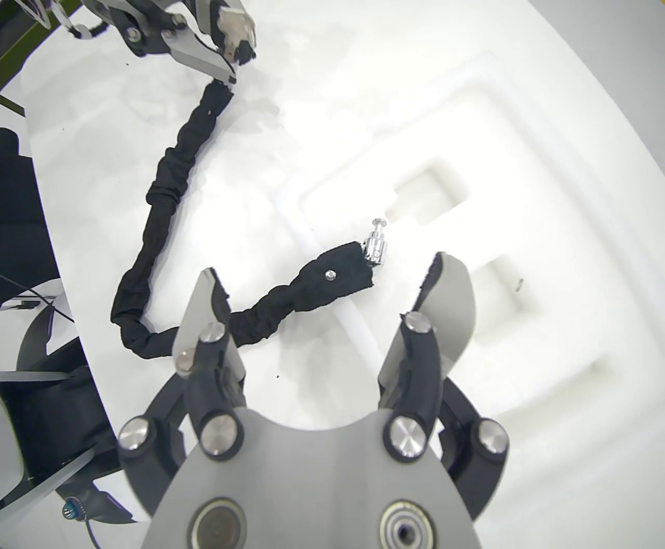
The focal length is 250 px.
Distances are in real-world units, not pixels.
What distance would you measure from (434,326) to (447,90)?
19.1cm

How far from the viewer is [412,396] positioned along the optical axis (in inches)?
2.55

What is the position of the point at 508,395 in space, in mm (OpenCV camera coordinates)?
(130, 93, 164)

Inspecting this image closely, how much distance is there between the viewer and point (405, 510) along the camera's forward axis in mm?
44

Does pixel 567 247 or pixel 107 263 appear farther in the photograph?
pixel 107 263

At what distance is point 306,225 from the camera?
0.191m

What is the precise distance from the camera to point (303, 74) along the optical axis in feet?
0.801

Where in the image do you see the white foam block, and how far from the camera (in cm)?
(519,155), 17.1 cm

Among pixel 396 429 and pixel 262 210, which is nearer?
pixel 396 429

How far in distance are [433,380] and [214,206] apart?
0.249 m

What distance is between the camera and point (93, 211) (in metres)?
0.280

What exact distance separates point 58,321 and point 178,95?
638 mm

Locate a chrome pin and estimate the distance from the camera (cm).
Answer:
(374, 244), 17.9 cm

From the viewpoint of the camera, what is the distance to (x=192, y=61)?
177 mm

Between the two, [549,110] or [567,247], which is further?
[549,110]

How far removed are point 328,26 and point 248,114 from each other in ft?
0.410

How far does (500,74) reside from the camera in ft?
0.553

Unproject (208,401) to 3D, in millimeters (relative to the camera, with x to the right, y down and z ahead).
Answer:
(-31, 37, 66)

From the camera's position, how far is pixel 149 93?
0.913ft
